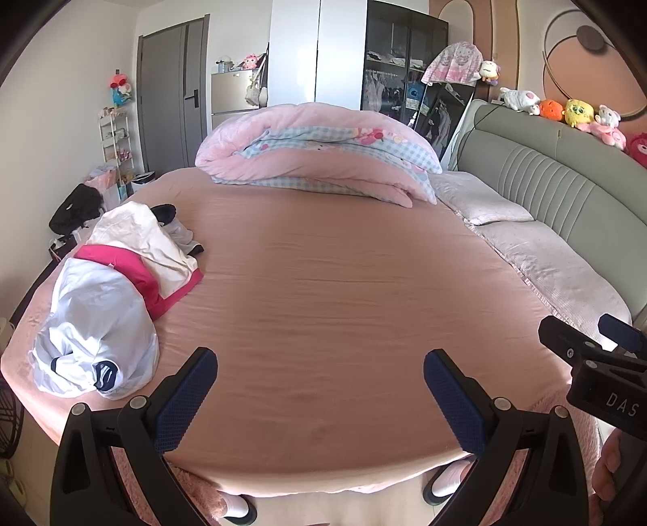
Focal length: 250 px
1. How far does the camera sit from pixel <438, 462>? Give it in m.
approximately 0.24m
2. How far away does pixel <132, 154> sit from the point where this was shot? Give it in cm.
approximately 184cm
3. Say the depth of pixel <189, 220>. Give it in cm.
approximately 71cm
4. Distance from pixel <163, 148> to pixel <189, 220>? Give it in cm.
approximately 229cm
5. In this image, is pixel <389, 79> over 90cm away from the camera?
yep
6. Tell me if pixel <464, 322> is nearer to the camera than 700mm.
yep
